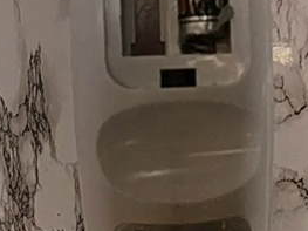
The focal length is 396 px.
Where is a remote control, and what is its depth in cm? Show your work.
Pixel: (172, 174)
Edges: (72, 71), (271, 63)
Size in the image = sqrt((271 - 72)^2 + (71 - 63)^2) = 199 px
Physical size: about 4.2 cm
Depth = focal length * physical size / size in the image = 396 * 4.2 / 199 = 8.4 cm
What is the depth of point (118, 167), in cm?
7.7
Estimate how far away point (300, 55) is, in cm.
16.4
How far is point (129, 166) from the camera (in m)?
0.08
